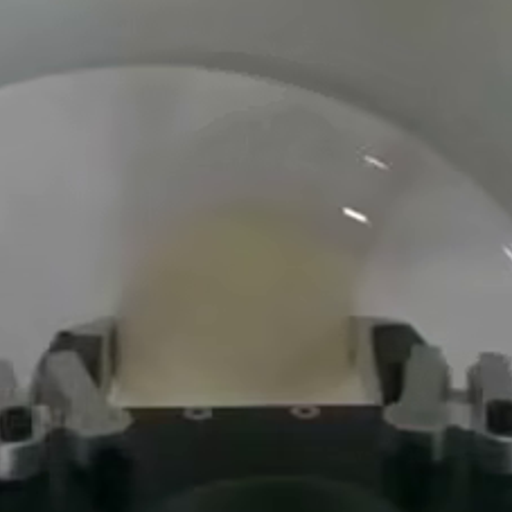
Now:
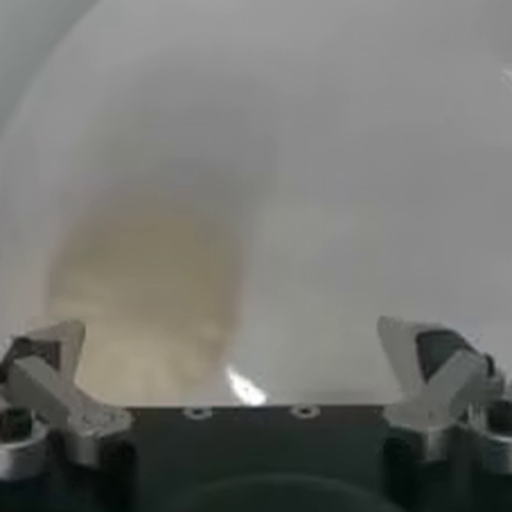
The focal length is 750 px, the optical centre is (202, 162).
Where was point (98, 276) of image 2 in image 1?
out of view
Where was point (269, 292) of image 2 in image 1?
out of view
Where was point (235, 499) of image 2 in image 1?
on the gripper
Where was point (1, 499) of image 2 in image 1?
on the gripper
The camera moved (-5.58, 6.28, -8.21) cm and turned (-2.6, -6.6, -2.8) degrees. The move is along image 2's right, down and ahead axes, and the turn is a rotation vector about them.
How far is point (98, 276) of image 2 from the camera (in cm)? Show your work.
Match in image 1: out of view, so can't triangulate
Depth ≈ 31.1 cm
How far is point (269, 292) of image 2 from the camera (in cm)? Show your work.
Match in image 1: out of view, so can't triangulate
Depth ≈ 31.5 cm
